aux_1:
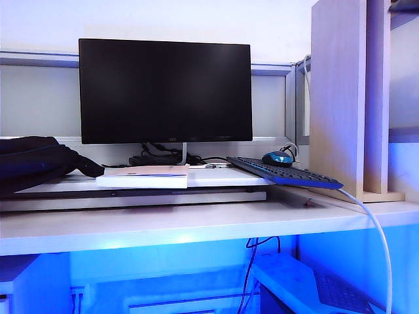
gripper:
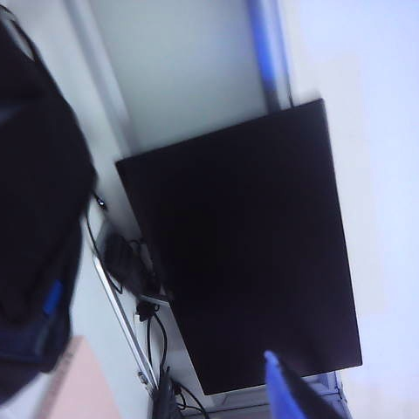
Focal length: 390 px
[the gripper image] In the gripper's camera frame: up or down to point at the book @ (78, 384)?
Move the hand down.

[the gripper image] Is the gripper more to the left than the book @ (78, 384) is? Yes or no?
no

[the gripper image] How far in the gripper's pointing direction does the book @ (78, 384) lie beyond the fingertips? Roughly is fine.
10 inches from the fingertips.

